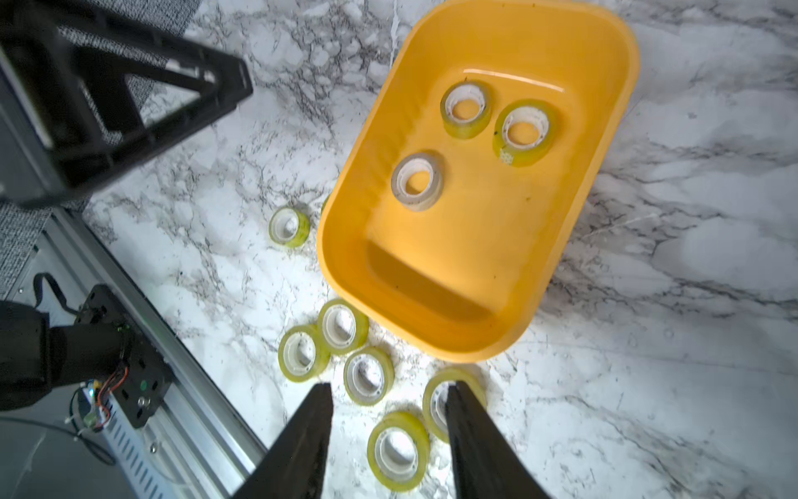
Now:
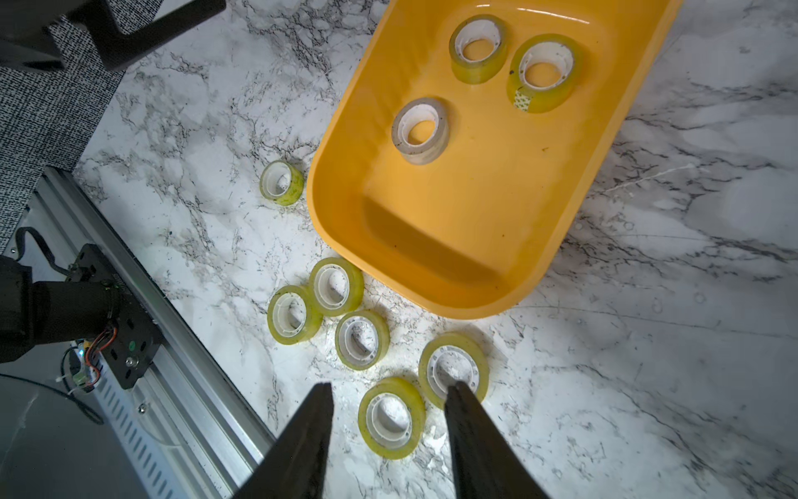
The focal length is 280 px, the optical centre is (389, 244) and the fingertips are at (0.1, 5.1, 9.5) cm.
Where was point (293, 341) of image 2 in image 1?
[303, 378]
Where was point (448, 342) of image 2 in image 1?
[449, 378]
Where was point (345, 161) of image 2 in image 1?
[351, 208]
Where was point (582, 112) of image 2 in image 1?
[559, 167]
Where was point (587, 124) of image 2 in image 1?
[564, 178]
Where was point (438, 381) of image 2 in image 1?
[441, 415]
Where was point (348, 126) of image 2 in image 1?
[354, 176]
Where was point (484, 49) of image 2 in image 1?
[471, 109]
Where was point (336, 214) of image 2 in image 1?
[342, 257]
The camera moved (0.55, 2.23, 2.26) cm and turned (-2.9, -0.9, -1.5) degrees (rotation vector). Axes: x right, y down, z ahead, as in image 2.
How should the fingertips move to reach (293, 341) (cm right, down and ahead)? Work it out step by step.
Match in image 1: (303, 378)
Lens distortion: small, but non-square pixels can throw off triangulation
Estimated depth ≈ 24.3 cm
Right of the camera ≈ -8.4 cm
Down from the camera ≈ 7.9 cm
From the fingertips = (right, down, depth) - fingertips = (-8.4, 7.9, 24.3) - (0.1, 5.1, 9.5) = (-8.5, 2.8, 14.8) cm
Between the fingers? no
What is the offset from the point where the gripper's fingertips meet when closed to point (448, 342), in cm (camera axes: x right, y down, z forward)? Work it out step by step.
Match in image 1: (449, 378)
Lens distortion: small, but non-square pixels can throw off triangulation
Estimated depth ≈ 20.0 cm
Right of the camera ≈ 4.2 cm
Down from the camera ≈ 6.6 cm
From the fingertips = (right, down, depth) - fingertips = (4.2, 6.6, 20.0) - (0.1, 5.1, 9.5) = (4.1, 1.5, 10.5) cm
Between the fingers? no
